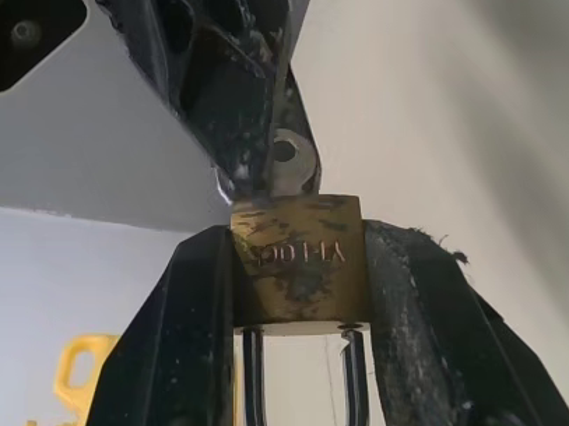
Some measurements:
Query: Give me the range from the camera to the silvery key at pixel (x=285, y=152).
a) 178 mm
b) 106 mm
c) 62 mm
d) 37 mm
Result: b)
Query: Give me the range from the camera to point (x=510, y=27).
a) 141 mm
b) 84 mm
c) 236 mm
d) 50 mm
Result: c)
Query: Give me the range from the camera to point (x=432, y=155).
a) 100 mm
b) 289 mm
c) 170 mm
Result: b)
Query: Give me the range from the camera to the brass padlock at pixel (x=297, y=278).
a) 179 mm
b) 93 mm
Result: b)
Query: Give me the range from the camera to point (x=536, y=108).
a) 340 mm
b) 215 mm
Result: b)
